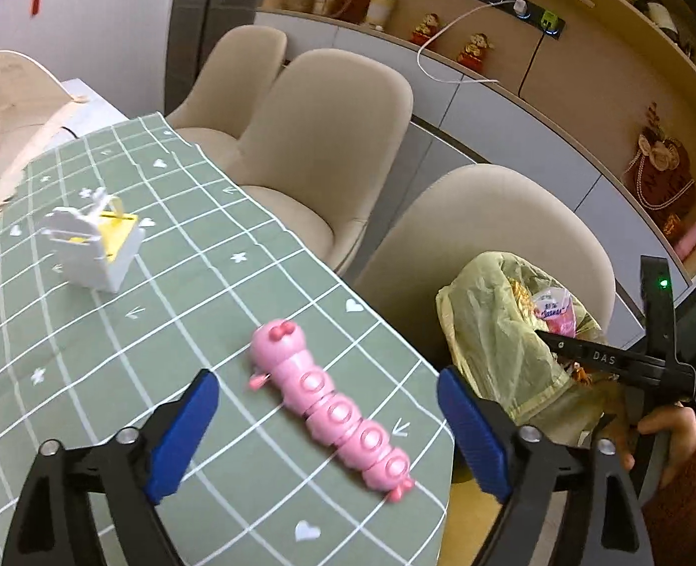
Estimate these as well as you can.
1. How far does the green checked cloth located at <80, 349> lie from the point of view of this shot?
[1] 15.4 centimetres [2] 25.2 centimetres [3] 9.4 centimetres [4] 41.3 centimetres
[1]
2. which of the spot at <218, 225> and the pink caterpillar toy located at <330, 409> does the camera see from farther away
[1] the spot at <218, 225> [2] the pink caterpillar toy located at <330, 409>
[1]
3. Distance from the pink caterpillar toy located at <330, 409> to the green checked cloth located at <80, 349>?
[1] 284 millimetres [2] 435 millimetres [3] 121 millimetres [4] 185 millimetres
[4]
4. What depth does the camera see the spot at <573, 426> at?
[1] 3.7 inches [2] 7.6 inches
[2]
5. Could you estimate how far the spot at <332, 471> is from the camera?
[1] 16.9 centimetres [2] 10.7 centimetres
[1]
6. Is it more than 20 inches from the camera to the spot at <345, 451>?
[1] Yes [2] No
[2]
